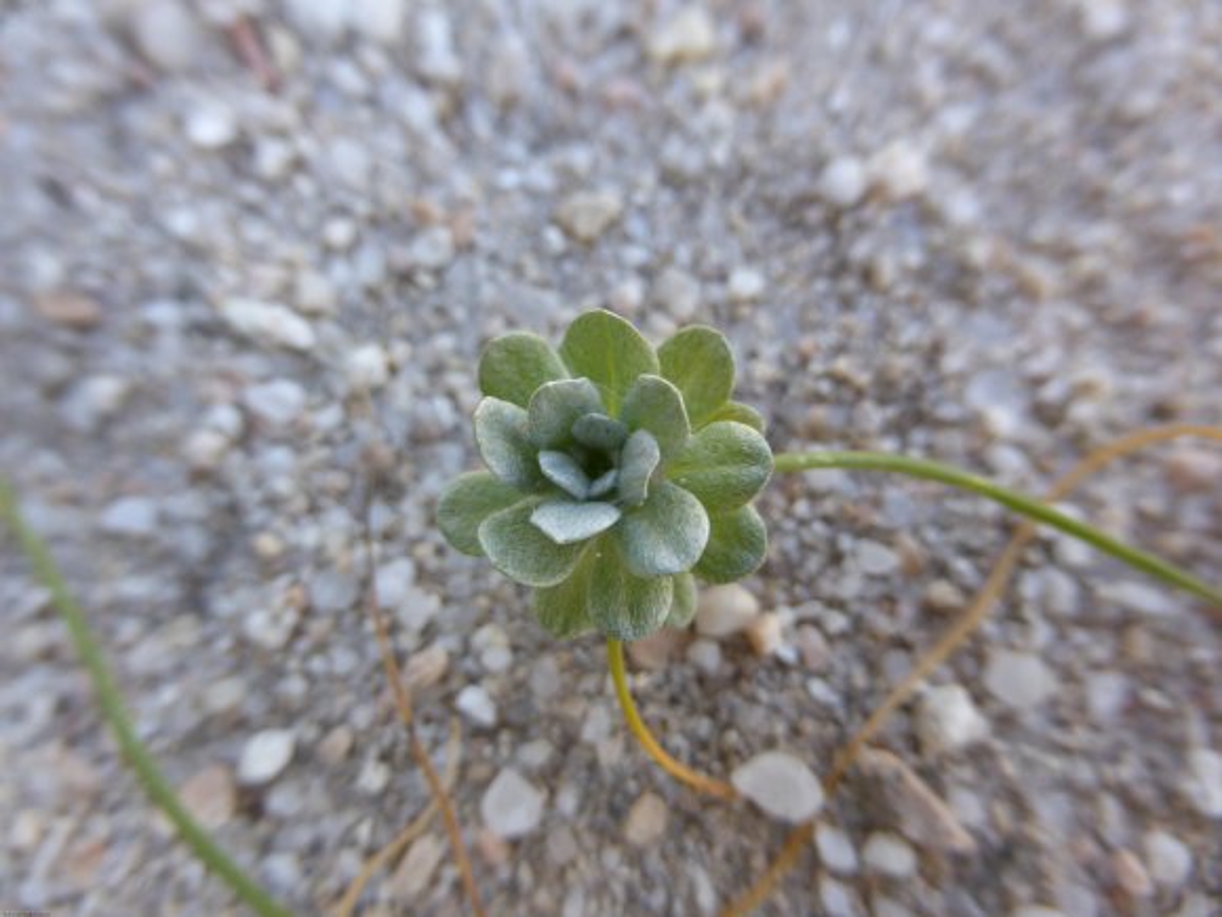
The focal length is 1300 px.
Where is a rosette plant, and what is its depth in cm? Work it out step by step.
Pixel: (612, 473)
Endpoints: (565, 334), (671, 625)
Size in pixels = sqrt((671 - 565)**2 + (625 - 334)**2) = 310 px
Physical size ~ 2.1 cm
Depth = focal length * physical size / size in pixels = 1300 * 2.1 / 310 = 8.8 cm
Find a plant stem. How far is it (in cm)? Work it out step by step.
Pixel: (652, 740)
Endpoints: (607, 641), (719, 797)
Size in pixels = sqrt((719 - 607)**2 + (797 - 641)**2) = 192 px
Physical size ~ 1.5 cm
Depth = focal length * physical size / size in pixels = 1300 * 1.5 / 192 = 10.2 cm
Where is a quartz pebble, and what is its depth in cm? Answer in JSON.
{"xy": [780, 787], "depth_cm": 10.1}
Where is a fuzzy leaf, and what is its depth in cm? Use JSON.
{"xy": [723, 464], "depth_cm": 8.6}
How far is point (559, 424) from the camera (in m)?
0.086
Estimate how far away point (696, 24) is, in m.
0.127
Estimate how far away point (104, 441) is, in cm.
11.0
